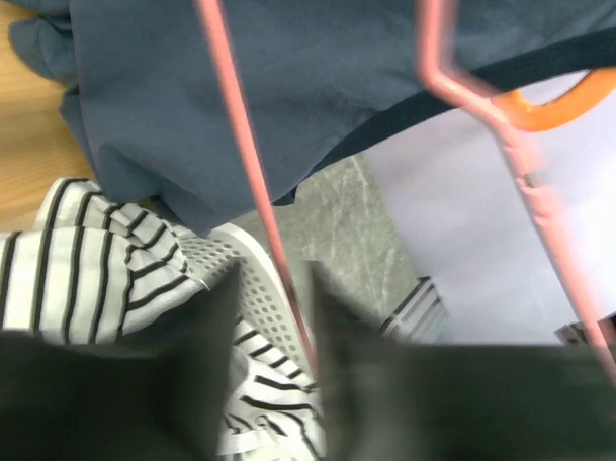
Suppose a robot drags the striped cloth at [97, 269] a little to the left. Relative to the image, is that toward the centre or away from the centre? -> Away from the centre
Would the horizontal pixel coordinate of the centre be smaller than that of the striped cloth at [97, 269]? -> No
